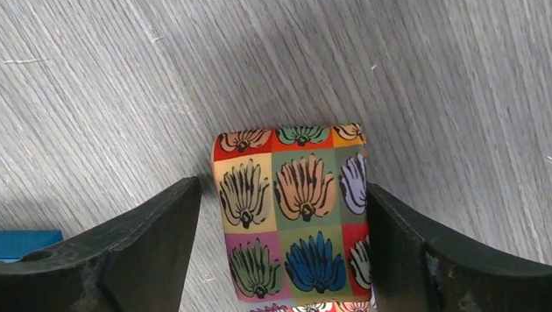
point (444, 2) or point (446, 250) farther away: point (444, 2)
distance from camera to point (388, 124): 14 cm
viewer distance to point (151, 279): 10 cm
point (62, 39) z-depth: 14 cm
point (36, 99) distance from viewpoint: 15 cm
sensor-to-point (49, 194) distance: 16 cm
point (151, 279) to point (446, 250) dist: 7 cm
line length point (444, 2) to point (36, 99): 15 cm
